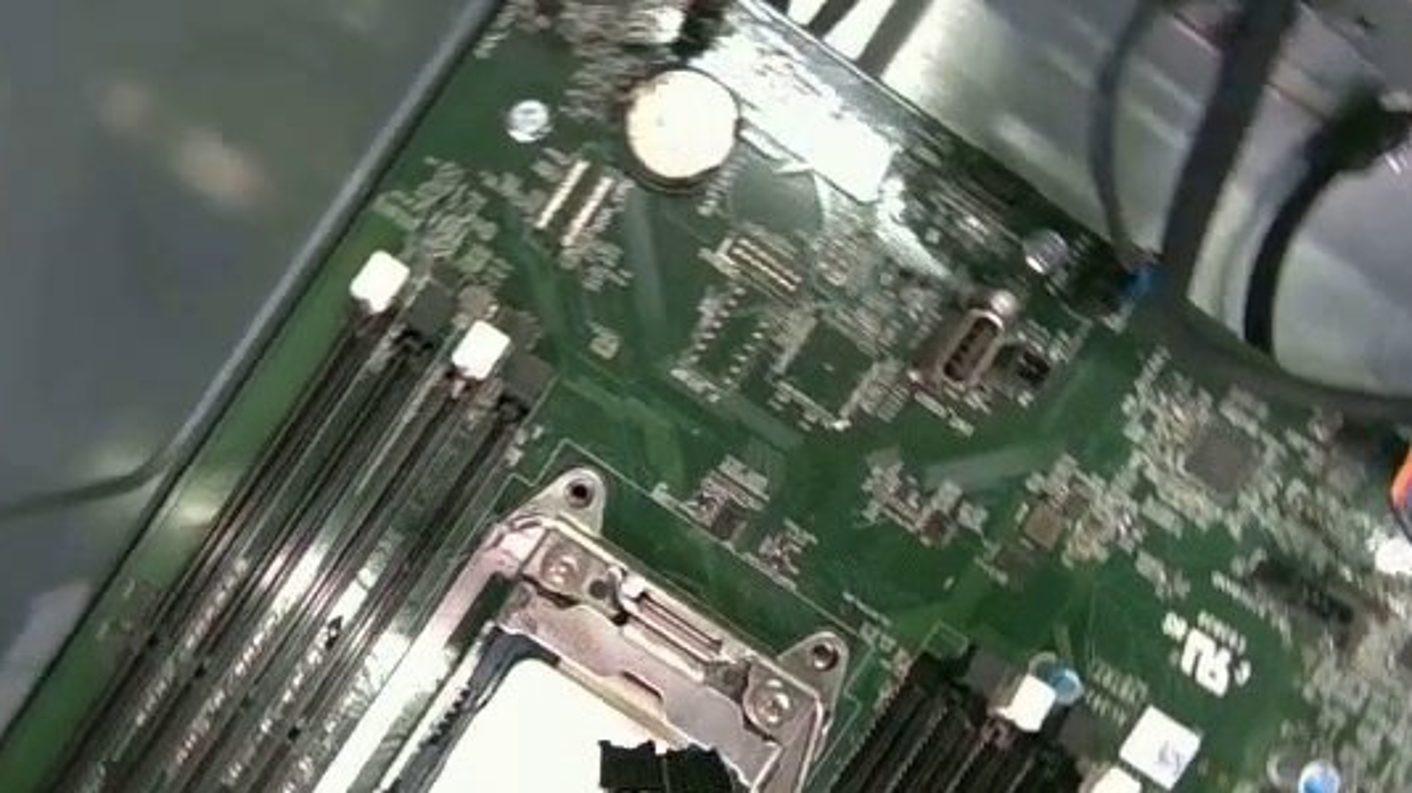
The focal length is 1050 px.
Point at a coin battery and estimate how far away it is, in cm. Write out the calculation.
Pixel: (680, 125)
Edges: (682, 70), (682, 183)
Size in the image = 183 - 70 = 113 px
Actual size ≈ 2.1 cm
Depth = focal length × actual size / size in the image = 1050 × 2.1 / 113 = 19.5 cm
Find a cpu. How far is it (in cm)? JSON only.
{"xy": [527, 762], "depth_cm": 19.0}
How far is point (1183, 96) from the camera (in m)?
0.215
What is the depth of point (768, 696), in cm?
19.3
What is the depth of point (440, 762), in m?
0.192
